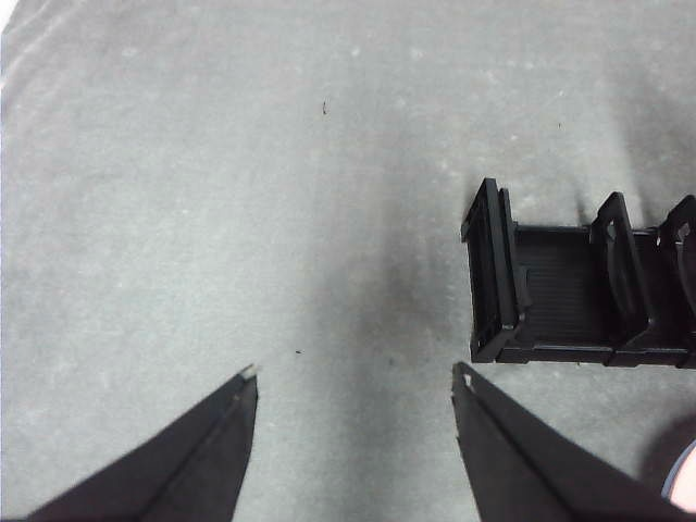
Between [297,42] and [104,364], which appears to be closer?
[104,364]

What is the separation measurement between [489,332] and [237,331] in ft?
0.64

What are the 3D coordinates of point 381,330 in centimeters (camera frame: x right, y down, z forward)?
(2.0, 5.5, 39.7)

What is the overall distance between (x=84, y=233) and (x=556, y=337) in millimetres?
403

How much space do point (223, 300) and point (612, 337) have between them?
306 millimetres

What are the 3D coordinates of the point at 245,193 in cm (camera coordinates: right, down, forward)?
(-10.2, -6.3, 45.4)

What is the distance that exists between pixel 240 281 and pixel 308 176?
12.0 centimetres

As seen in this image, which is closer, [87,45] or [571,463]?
[571,463]

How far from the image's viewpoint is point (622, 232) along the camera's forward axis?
0.37 m

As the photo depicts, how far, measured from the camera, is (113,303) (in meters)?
0.40

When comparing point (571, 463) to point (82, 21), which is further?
point (82, 21)

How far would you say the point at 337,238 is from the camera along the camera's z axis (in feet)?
1.42

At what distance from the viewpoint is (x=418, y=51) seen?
543mm

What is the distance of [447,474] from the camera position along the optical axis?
1.148ft

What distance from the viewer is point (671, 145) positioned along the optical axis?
0.49 meters

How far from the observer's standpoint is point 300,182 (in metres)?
0.46

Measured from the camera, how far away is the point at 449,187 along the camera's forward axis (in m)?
0.46

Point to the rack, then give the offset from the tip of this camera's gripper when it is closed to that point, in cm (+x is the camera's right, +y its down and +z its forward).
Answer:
(544, 287), offset (15.3, -0.8, 28.4)
